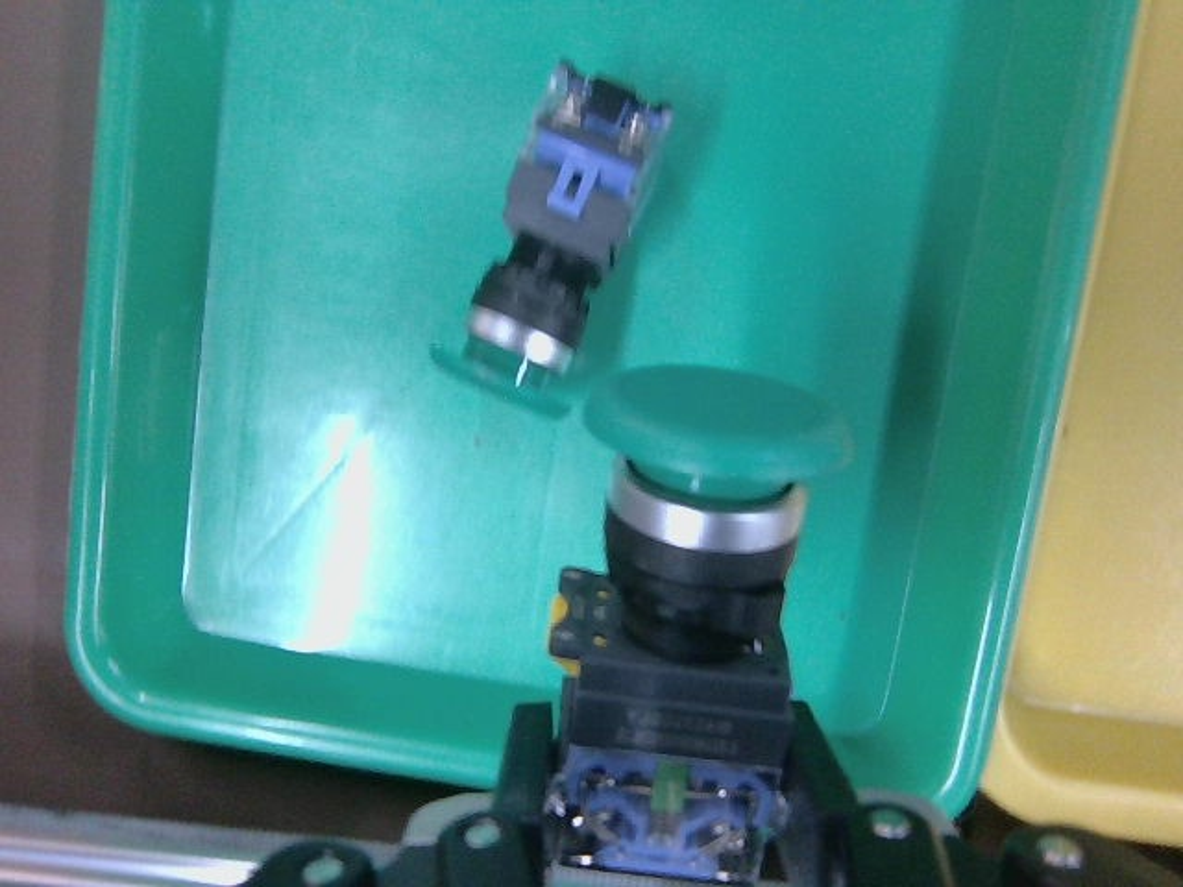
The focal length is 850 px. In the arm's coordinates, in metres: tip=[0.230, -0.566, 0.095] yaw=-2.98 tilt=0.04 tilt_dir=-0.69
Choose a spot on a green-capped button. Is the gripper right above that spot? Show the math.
Green-capped button: at (712, 433)
Going straight down, the gripper lands at: (660, 758)
Gap right in the picture ≈ 0.008 m
Gap up in the picture ≈ 0.063 m
Picture right, in the arm's axes = (cos(yaw), sin(yaw)) = (cos(-2.98), sin(-2.98)) = (-0.987, -0.161)
Picture up, in the arm's axes = (-sin(yaw), cos(yaw)) = (0.161, -0.987)
Move = gap right × picture right + gap up × picture up = 0.008 × (-0.987, -0.161) + 0.063 × (0.161, -0.987) = (0.002, -0.063) m
New position = tip + move = (0.230, -0.566) + (0.002, -0.063) = (0.232, -0.629) m
Distance to move = √(0.002² + (-0.063)²) = 0.063 m
Lined up (within 0.02 m)? 0.063 ≥ 0.02, so no
